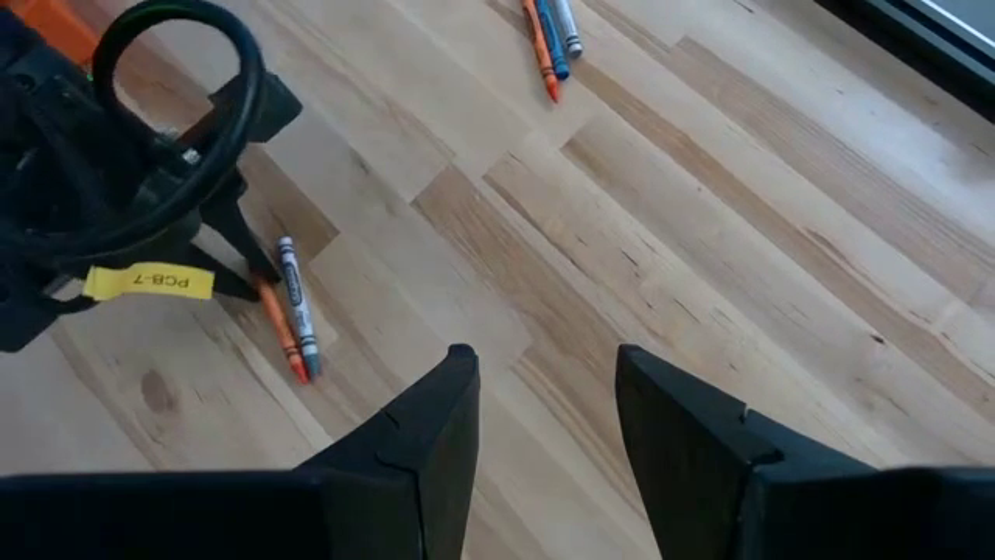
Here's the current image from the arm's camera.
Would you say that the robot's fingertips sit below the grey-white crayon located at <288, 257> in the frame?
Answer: yes
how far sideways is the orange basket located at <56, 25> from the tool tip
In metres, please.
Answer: left: 0.317 metres
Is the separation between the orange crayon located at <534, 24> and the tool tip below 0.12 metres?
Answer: no
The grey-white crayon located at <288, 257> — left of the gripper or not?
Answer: yes
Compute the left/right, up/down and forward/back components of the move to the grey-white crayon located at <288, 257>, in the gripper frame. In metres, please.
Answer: left: 0.150 metres, down: 0.042 metres, forward: 0.206 metres
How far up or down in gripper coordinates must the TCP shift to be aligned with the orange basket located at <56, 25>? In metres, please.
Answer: up: 0.099 metres
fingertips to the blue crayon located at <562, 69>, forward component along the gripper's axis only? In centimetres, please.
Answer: 25.3 centimetres
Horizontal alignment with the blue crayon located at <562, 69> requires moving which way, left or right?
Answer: right
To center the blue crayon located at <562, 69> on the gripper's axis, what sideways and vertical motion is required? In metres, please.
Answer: right: 0.024 metres, up: 0.070 metres
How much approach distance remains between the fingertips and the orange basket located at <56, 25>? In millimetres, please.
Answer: 280 millimetres
